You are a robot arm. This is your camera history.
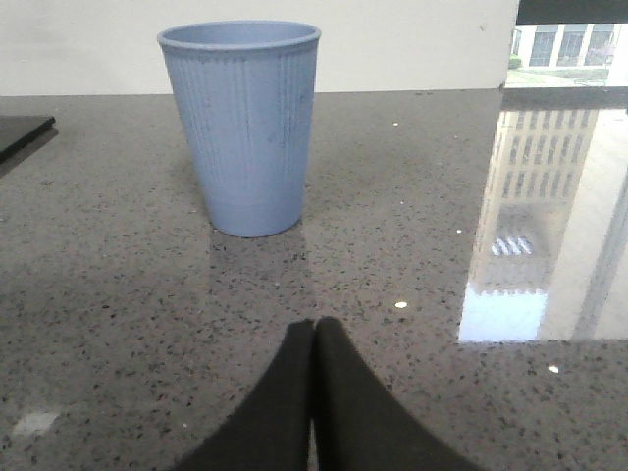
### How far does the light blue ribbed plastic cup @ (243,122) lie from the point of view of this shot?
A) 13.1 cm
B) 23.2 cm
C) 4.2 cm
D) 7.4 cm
B

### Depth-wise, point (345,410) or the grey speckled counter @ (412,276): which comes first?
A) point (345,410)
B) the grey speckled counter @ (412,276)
A

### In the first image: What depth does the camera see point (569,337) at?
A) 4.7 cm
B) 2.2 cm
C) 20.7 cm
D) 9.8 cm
C

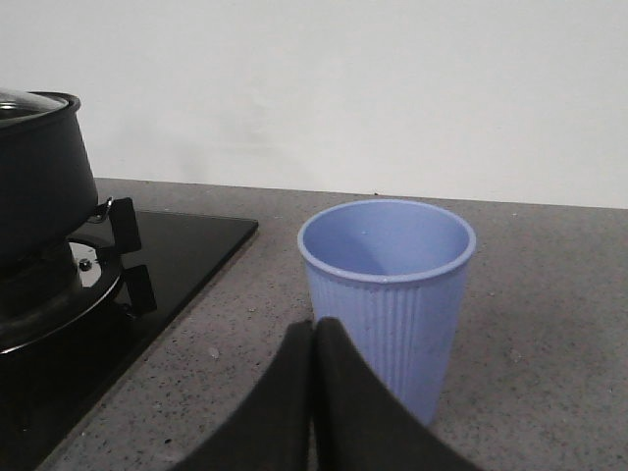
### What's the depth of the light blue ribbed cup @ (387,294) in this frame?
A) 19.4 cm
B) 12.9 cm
A

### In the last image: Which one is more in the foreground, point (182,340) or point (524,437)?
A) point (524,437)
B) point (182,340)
A

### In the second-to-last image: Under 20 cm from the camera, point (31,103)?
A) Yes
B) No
B

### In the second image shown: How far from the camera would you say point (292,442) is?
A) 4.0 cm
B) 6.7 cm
B

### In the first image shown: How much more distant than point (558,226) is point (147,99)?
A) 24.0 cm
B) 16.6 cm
A

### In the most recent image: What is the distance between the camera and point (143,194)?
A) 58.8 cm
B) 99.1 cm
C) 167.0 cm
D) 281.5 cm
A

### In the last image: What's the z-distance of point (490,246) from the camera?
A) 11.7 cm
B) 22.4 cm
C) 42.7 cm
C

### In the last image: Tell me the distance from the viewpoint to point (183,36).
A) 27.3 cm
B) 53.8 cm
B

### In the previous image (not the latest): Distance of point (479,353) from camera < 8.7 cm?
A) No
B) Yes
A

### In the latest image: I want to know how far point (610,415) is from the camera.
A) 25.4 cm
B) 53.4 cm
A

